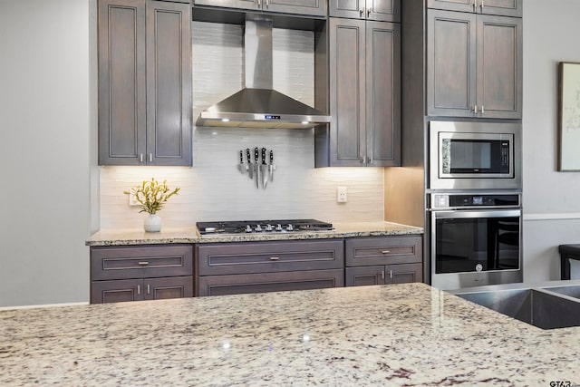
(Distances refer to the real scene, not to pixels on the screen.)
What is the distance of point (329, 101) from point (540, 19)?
2.16 metres

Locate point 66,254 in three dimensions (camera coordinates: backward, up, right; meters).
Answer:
(-3.02, -0.37, -1.36)

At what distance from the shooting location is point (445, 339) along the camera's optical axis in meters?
1.13

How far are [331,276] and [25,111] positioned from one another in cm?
217

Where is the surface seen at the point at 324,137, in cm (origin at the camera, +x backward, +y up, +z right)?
(-374, 42, 26)

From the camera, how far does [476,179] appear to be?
3.61 m

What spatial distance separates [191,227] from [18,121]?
4.46ft

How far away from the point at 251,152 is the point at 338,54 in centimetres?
99

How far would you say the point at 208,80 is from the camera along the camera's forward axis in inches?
148

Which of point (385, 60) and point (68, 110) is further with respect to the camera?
point (385, 60)

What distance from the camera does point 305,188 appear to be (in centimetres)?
400

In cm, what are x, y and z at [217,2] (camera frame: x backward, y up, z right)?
(-343, 132, -50)

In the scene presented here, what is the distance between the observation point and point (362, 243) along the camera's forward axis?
135 inches

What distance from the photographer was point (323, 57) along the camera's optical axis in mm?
3768

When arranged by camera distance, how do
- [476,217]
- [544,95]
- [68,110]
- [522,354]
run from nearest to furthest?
[522,354]
[68,110]
[476,217]
[544,95]

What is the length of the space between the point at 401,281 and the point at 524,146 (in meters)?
1.78

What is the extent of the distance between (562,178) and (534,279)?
93cm

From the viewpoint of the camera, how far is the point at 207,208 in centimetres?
379

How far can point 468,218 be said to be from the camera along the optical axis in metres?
3.57

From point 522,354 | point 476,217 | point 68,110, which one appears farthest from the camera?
point 476,217

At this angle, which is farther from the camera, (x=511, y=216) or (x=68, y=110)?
(x=511, y=216)

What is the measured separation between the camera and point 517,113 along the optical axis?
12.2 feet

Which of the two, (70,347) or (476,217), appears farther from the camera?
(476,217)
